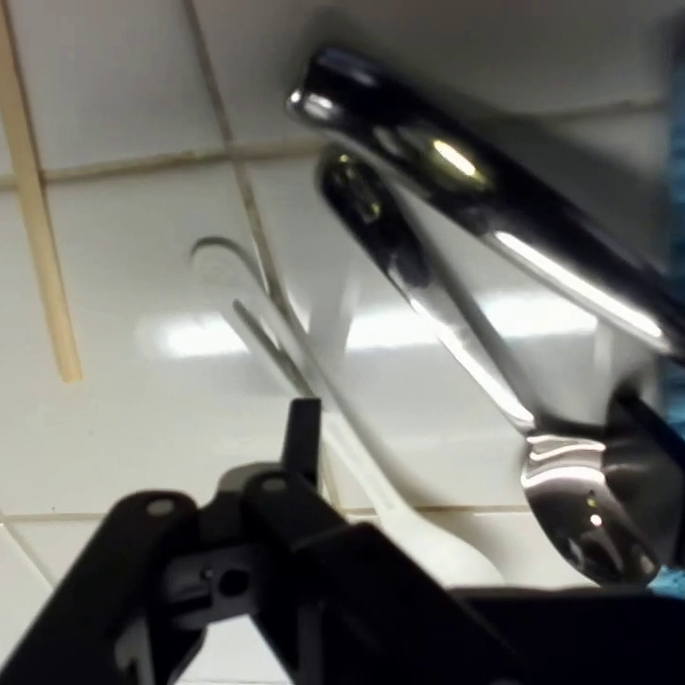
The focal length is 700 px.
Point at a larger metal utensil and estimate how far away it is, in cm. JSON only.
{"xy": [353, 101], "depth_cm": 11.7}
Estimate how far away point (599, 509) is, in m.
0.170
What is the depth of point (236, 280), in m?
0.149
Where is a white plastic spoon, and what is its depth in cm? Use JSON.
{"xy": [441, 553], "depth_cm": 20.9}
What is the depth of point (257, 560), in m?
0.115
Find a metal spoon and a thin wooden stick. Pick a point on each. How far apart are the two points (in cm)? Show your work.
Metal spoon: pixel (602, 481), depth ≈ 16.9 cm
Thin wooden stick: pixel (65, 343), depth ≈ 16.8 cm
Offset in the image plane ≈ 13.4 cm
Depth offset = 16.9 - 16.8 = 0.1 cm
Distance = √(offset in the image plane² + depth offset²) = √(13.4² + 0.1²) = 13.4 cm
